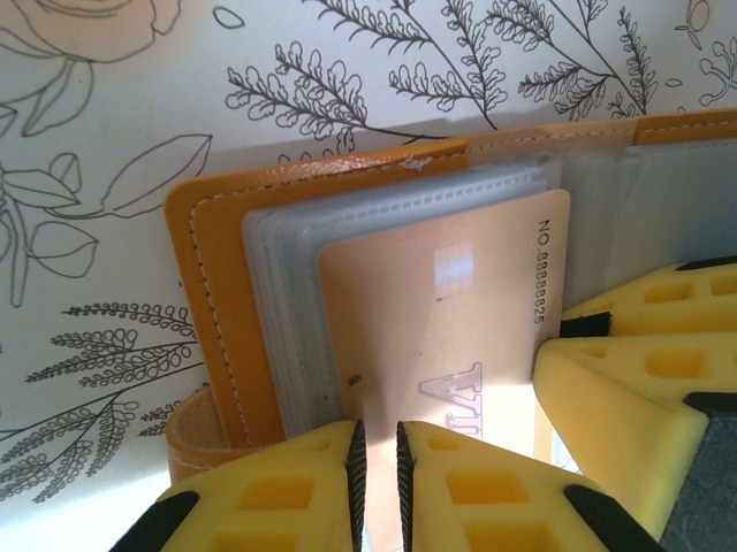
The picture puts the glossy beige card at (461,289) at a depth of 9.0 centimetres.
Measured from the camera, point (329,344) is 8.4 centimetres away.
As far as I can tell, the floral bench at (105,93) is 6.7 centimetres from the camera.
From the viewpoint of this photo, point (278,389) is 8.8 centimetres away.
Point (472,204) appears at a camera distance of 8.5 centimetres.
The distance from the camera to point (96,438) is 8.4 centimetres.
